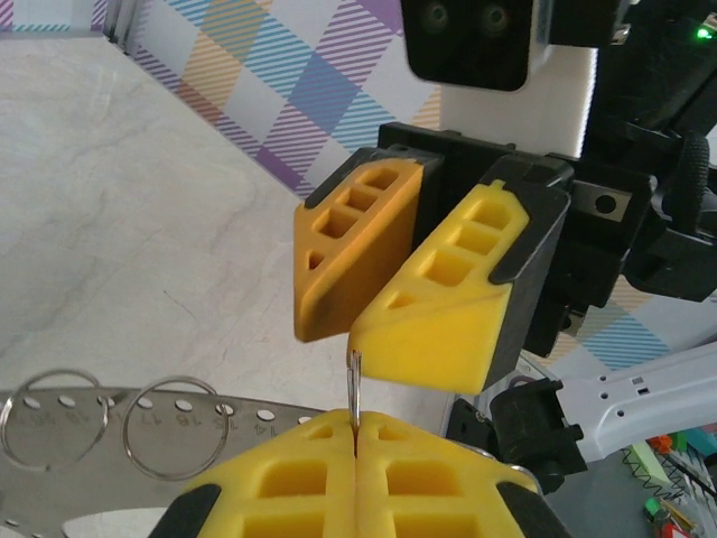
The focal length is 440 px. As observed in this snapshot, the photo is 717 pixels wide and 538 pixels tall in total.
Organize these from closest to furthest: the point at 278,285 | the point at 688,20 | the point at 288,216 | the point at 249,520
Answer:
1. the point at 249,520
2. the point at 688,20
3. the point at 278,285
4. the point at 288,216

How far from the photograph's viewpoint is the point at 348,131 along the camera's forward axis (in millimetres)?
683

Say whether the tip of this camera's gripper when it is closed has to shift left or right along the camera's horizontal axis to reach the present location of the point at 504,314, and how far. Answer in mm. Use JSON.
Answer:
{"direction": "right", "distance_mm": 33}

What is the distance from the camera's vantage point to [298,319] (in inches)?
4.23

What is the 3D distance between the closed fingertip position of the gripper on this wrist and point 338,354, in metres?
0.42

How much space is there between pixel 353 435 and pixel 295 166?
69.8 cm

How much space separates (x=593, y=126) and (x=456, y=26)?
0.09 metres

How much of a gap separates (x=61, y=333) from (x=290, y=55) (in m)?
0.51

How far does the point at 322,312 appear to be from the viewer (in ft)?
0.37

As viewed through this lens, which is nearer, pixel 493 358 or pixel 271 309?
pixel 493 358

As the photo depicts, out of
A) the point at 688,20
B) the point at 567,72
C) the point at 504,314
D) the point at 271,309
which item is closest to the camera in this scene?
the point at 504,314

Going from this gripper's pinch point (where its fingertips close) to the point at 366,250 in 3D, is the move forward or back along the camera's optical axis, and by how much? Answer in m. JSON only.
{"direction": "forward", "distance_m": 0.029}

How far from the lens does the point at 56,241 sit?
39.7cm

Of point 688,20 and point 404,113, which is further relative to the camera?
point 404,113

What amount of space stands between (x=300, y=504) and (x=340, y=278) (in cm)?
6.3

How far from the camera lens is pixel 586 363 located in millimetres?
733

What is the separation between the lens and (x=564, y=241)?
14.4cm

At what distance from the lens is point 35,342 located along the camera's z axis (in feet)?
1.09

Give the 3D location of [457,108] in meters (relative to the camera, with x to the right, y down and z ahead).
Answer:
(0.037, -0.056, 0.152)

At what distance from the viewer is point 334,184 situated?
13.5 centimetres

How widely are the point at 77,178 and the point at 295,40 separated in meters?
0.37

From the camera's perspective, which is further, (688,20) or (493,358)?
(688,20)

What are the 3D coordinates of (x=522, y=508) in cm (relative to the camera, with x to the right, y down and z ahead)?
(2.2, 3.1, 5.7)

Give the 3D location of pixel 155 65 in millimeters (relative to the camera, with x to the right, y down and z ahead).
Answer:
(-334, -348, 740)

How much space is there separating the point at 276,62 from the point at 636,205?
0.65 metres

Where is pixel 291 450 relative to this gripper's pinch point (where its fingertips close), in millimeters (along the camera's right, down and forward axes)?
(-11, -5, -19)

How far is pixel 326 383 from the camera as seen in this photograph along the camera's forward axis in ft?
1.52
